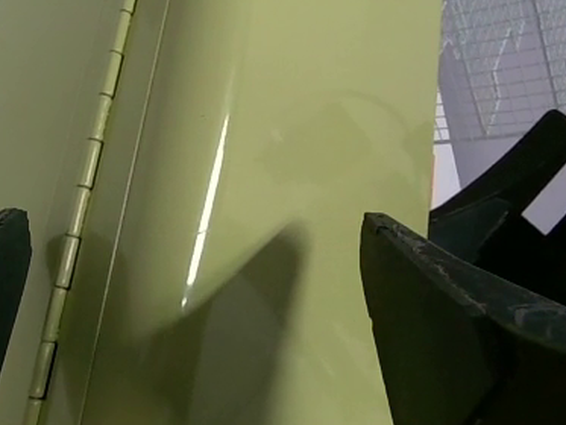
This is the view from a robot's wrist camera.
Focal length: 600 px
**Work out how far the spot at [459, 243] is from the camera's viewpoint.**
roughly 0.295 metres

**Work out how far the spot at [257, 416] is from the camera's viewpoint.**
roughly 0.150 metres

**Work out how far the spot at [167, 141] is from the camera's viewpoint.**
roughly 0.138 metres

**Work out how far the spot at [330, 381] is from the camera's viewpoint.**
roughly 0.178 metres

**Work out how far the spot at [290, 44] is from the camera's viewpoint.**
roughly 0.167 metres

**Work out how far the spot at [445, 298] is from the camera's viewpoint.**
roughly 0.098 metres

